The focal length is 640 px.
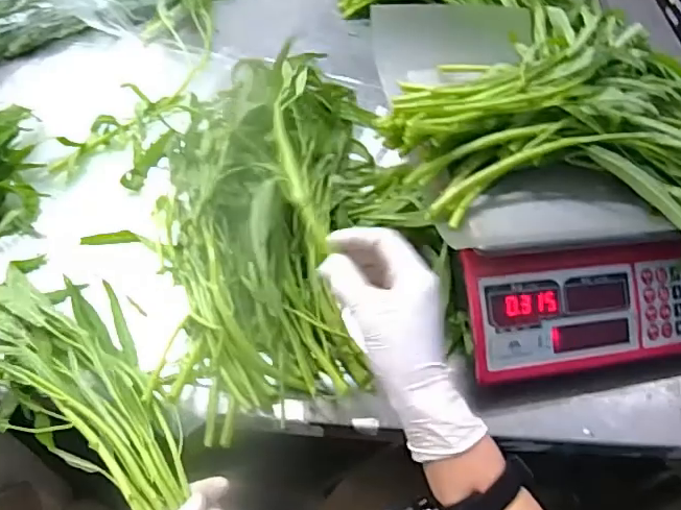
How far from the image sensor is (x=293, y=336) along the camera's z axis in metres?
0.53

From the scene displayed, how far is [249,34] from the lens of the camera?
2.674ft

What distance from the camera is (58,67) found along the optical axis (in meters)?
0.76

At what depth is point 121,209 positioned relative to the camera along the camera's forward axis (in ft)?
2.04

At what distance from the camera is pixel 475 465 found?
418 millimetres

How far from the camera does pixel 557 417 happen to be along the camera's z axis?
0.55 meters

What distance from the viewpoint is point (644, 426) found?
1.796 ft

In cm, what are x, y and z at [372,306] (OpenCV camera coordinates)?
(2.2, 3.5, 43.7)

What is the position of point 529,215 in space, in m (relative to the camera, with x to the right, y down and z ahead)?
(0.161, -0.037, 0.529)

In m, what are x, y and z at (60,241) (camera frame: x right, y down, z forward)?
(-0.280, -0.019, 0.607)

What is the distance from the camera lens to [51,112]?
0.70 meters

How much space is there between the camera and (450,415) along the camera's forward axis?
41.7 cm
